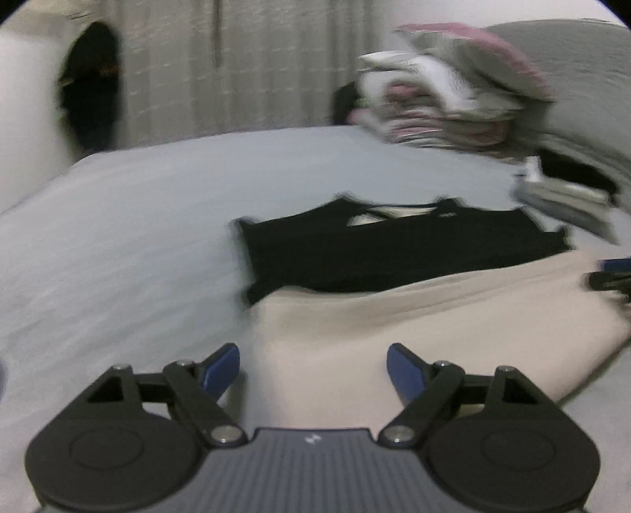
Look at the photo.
Q1. Where along the depth axis is the point at (305, 124), counting from the camera in m?
A1. 2.10 m

Q2. Distance from camera to the point at (208, 100) minus distance to the point at (422, 90): what is it in m?
A2. 1.04 m

Q3. Work out how far the point at (119, 126) is from the camera's viewpoint. (Unit: m)
A3. 1.72 m

Q4. Please give distance of the point at (305, 124) from the point at (422, 90). (Unit: m)
A4. 1.49 m

Q5. How far away does the point at (337, 40) sit from the point where this was shot in m?
A5. 1.74 m

Q6. Compared to the point at (193, 272), how much farther from the lens is the point at (117, 62) in m?
A6. 1.12 m

Q7. Distance, the point at (119, 126) to the point at (117, 62) in m?
A7. 0.54 m

